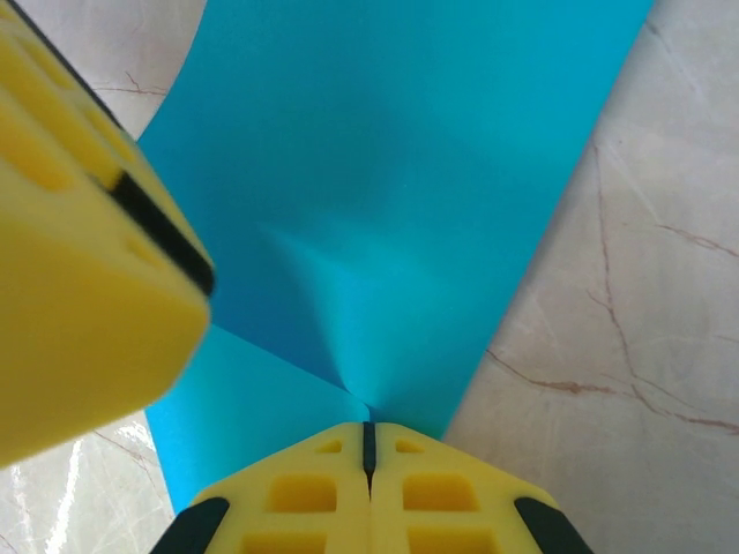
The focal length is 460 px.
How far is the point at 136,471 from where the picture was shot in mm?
128

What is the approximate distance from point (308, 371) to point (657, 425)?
0.217 ft

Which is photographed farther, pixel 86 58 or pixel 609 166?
pixel 86 58

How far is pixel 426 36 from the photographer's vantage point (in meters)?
0.086

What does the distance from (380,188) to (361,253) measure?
0.045ft

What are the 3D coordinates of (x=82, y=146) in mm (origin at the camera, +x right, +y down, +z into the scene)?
(-39, -18, 62)

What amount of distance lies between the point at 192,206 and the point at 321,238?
38mm

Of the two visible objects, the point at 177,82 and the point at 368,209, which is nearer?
the point at 368,209

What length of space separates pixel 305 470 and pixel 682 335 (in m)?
0.064

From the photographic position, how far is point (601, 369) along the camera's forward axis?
0.077 m

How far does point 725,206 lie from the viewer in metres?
0.069

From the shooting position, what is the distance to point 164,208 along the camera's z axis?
0.230 ft

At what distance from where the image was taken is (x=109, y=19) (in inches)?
4.91

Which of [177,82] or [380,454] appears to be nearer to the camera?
[380,454]

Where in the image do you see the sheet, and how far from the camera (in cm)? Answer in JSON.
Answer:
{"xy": [404, 174], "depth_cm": 8.9}

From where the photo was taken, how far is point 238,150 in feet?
0.348

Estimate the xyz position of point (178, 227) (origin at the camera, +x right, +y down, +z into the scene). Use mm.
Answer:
(-29, -8, 70)

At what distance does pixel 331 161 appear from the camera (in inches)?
3.77
